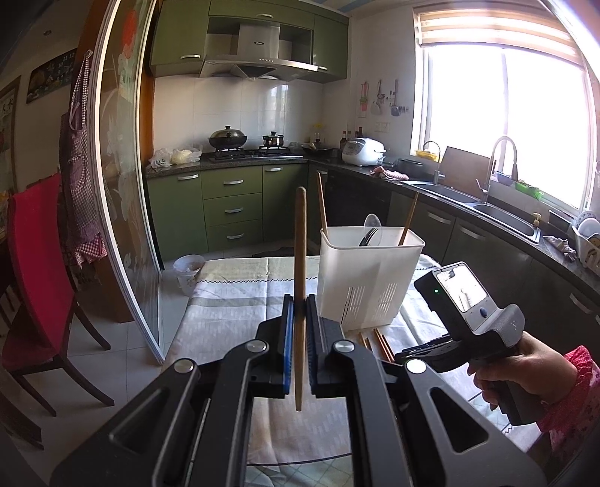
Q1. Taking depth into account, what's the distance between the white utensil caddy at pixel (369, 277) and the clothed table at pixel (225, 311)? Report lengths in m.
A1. 0.25 metres

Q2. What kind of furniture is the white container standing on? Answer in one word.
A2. Table

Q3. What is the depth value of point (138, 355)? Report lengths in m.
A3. 0.93 metres

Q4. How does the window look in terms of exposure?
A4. Bright and overexposed

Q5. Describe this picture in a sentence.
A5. A black gripper holds a wooden stick upright over a cloth-covered table in a kitchen, while a person's hand at the right holds another handheld gripper device.

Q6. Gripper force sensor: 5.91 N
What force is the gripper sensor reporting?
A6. 5.91 N

